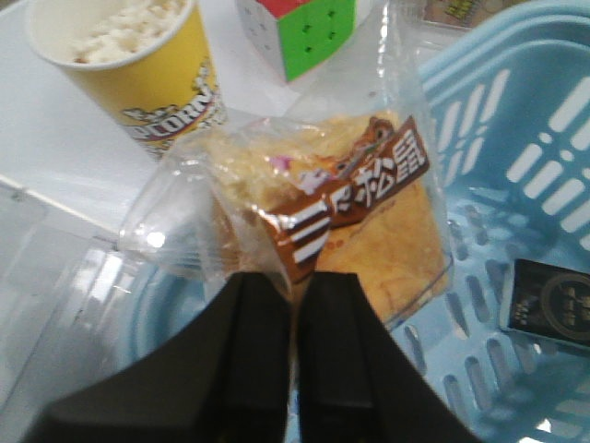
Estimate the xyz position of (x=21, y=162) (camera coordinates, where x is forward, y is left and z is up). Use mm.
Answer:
(485, 292, 41)

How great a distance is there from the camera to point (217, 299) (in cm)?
9.8

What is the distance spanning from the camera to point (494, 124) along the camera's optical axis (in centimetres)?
33.7

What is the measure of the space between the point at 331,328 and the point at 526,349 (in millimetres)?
321

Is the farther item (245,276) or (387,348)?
(245,276)

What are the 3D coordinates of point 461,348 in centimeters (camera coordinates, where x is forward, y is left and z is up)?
(35.3, -12.8, -11.4)

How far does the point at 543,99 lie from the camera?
1.004 feet

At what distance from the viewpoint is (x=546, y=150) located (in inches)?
13.04

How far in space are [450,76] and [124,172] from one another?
340 mm

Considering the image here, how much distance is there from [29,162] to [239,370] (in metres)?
0.493

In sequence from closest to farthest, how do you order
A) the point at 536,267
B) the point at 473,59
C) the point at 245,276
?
1. the point at 245,276
2. the point at 473,59
3. the point at 536,267

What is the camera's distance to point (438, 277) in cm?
16.2

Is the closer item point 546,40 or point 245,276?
point 245,276

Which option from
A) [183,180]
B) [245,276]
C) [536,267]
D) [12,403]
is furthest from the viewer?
[12,403]

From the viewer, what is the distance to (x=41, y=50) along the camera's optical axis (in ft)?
0.970

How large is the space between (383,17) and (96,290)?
0.367 m

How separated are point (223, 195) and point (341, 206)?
0.100ft

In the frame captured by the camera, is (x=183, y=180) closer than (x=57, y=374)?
Yes

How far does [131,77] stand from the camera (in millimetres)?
306

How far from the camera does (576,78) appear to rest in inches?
10.94

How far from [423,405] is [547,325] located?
309 mm

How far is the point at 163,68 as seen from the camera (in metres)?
0.312

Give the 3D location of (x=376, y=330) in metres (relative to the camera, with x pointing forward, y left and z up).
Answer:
(0.090, -0.016, -0.026)
